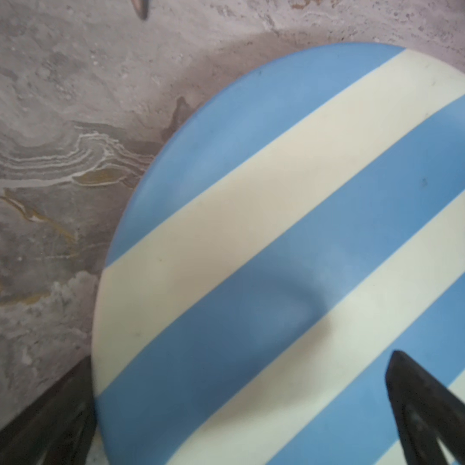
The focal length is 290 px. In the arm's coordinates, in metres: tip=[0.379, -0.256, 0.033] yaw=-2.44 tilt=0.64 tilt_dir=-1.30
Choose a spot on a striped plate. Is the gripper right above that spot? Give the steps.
Striped plate: at (313, 206)
Spot straight below the gripper: (236, 358)
Error right in the picture ≈ 0.031 m
Error up in the picture ≈ 0.051 m
Picture right, in the arm's axes = (cos(yaw), sin(yaw)) = (cos(-2.44), sin(-2.44)) = (-0.764, -0.645)
Picture up, in the arm's axes = (-sin(yaw), cos(yaw)) = (0.645, -0.764)
Move = error right × picture right + error up × picture up = 0.031 × (-0.764, -0.645) + 0.051 × (0.645, -0.764) = (0.009, -0.059) m
Target = tip + move = (0.379, -0.256) + (0.009, -0.059) = (0.388, -0.315) m
Length of the move = √(0.009² + (-0.059)²) = 0.060 m
Lined up (within 0.02 m)? 0.060 ≥ 0.02, so no
